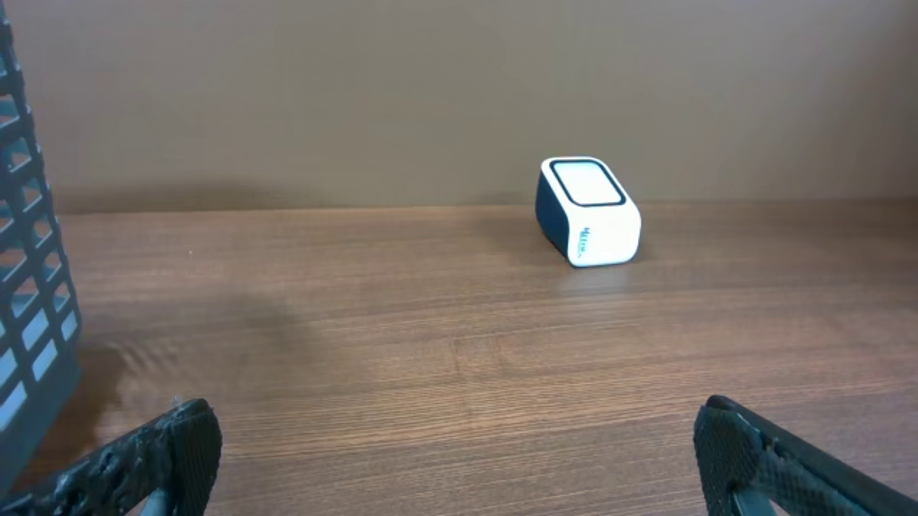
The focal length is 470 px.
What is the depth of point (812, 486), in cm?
6.6
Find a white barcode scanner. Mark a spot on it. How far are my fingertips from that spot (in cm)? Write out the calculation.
Where the fingertips would meet: at (457, 424), depth: about 9.5 cm
White barcode scanner: at (588, 215), depth: about 48.8 cm
Ahead = object depth - fingertip depth = 48.8 - 9.5 = 39.3 cm
Right of the fingertips: about 13.4 cm
Down from the fingertips: about -8.0 cm
Distance = sqrt(ahead^2 + right^2 + down^2) = sqrt(39.3^2 + 13.4^2 + (-8.0)^2) = 42.3 cm
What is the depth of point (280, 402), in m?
0.319
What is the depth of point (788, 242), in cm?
60.4
